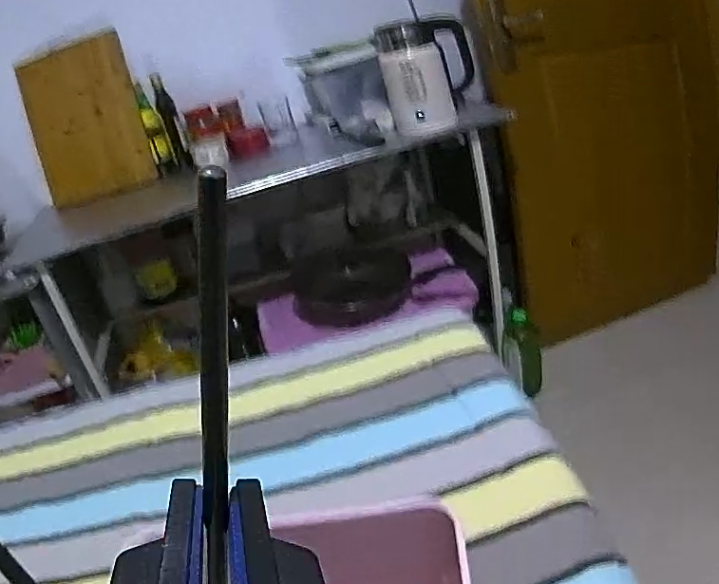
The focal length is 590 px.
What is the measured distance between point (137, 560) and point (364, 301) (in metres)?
1.299

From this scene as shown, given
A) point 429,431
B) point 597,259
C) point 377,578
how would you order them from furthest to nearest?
point 597,259 → point 429,431 → point 377,578

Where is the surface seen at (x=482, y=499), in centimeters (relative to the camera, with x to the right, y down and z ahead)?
(9.3, 14.2, 39.3)

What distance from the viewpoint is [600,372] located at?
155.1 cm

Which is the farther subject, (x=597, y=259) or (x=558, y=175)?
(x=597, y=259)

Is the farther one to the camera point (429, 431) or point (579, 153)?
point (579, 153)

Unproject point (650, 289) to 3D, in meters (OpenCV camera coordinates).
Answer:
(0.957, -0.031, 1.737)

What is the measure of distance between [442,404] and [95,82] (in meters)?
1.321

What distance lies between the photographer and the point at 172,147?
148.4cm

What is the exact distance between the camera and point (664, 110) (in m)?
1.504

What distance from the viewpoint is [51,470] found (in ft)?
1.636

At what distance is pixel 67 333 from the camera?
1208 millimetres

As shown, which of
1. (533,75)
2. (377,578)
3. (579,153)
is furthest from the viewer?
(579,153)

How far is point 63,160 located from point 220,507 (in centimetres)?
158.2

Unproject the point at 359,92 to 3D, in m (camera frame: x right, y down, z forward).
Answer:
(0.018, -0.495, 1.407)

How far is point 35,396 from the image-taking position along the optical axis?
119.8cm

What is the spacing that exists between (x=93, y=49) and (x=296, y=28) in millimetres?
553

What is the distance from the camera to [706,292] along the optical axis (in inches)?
69.63

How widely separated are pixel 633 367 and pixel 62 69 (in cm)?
176.4

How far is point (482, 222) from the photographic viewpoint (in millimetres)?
1387

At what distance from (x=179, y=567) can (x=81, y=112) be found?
5.166 feet

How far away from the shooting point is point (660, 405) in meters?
1.388

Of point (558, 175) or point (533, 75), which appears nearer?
point (533, 75)
